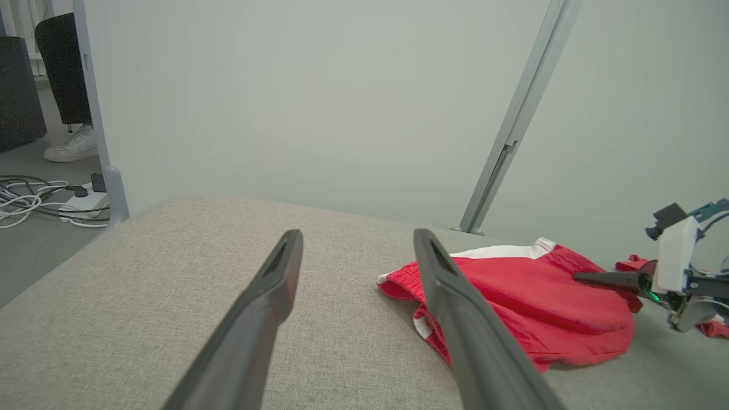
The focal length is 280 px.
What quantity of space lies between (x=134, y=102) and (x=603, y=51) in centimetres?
108.0

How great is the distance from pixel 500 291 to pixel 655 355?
19.2cm

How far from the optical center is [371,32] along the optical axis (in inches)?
22.93

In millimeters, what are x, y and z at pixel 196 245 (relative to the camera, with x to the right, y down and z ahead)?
(-193, 33, 319)

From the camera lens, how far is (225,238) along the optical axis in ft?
1.106

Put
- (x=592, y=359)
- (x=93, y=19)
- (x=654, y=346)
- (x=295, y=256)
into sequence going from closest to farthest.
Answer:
(x=295, y=256), (x=592, y=359), (x=654, y=346), (x=93, y=19)

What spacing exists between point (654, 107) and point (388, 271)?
0.822 metres

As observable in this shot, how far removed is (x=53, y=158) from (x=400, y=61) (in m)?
1.593

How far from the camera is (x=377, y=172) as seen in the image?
729 mm

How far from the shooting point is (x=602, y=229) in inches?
32.13

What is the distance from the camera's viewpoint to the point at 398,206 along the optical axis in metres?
0.776

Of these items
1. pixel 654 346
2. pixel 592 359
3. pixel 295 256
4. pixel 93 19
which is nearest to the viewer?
pixel 295 256

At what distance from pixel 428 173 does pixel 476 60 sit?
0.275m

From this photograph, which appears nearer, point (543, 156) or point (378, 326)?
point (378, 326)

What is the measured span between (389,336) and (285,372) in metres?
0.092

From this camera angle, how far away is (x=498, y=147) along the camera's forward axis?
0.705 m

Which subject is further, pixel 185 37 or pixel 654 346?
pixel 185 37

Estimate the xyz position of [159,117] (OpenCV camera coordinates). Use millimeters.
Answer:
(-491, -239, 656)

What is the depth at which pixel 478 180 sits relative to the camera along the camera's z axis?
2.438ft

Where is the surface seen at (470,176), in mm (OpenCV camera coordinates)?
(276, -107, 736)

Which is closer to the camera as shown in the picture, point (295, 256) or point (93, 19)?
point (295, 256)

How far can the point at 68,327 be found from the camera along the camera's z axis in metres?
0.207

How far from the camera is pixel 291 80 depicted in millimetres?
624
